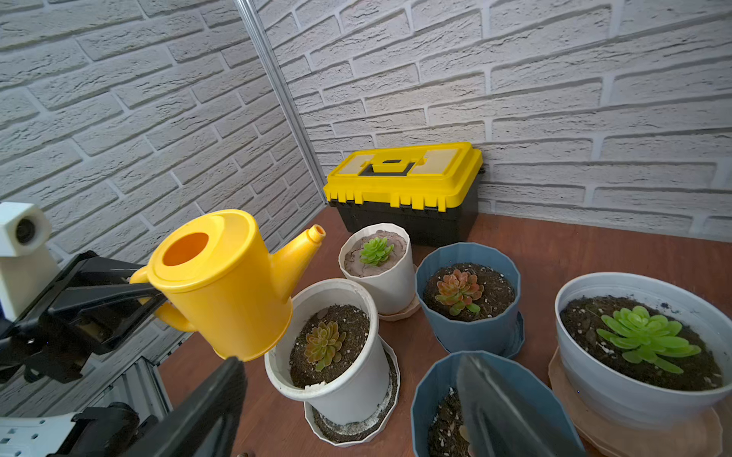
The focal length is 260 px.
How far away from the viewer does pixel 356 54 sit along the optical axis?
2.090 feet

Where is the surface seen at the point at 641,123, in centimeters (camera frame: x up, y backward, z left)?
(15.8, -43.1, -48.7)

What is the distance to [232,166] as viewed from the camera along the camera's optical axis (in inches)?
31.17

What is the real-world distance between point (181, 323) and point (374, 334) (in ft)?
0.71

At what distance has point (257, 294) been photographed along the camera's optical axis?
0.24m

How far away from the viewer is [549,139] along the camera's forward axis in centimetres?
51.1

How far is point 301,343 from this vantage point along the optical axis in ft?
1.34

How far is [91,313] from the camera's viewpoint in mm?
246

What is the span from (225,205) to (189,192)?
0.10m

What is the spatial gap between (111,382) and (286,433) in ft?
1.77

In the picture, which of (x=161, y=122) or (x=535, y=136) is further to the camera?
(x=161, y=122)

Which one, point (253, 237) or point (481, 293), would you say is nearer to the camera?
point (253, 237)

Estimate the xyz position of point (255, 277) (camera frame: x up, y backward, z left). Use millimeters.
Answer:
(-45, -234, 89)

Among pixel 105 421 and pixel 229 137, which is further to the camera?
pixel 229 137

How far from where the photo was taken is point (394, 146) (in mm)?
729

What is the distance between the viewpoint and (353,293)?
408 millimetres

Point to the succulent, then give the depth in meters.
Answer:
(325, 343), 0.375 meters

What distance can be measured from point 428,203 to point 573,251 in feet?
0.89
